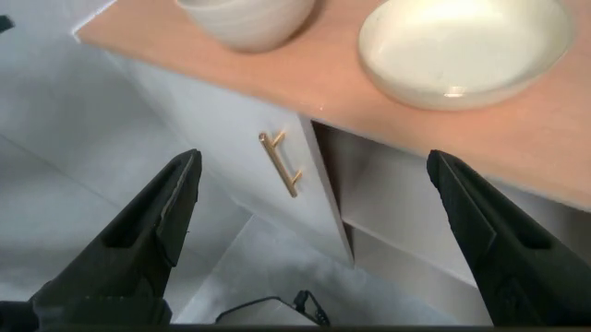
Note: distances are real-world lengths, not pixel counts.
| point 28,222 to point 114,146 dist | 21.0 cm. |
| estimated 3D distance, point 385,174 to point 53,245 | 69.7 cm. |
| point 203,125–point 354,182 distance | 31.3 cm. |
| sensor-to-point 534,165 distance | 18.2 cm. |
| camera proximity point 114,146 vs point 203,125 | Point 203,125. |
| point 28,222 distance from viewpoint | 57.6 cm. |
